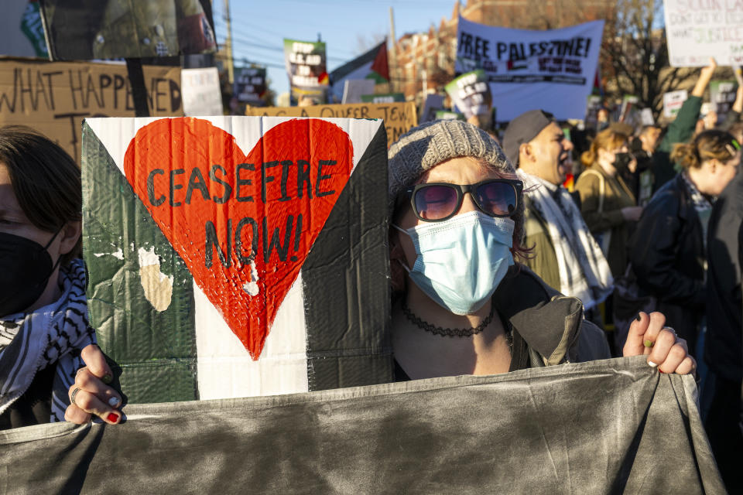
Looking at this photo, is the black baseball cap near (524, 131) farther from the camera than the blue surgical face mask near (460, 259)? (Y/N)

Y.

Is it more than 3 m from the camera to the eyeglasses near (454, 196)? (Y/N)

N.

How much distance lies between the black choker necklace near (448, 330) and the blue surgical face mask near (460, 259), point to point?

0.12 m.

I'd like to know the distance between the eyeglasses near (454, 196) and the black baseball cap near (524, 131).

1.43 m.

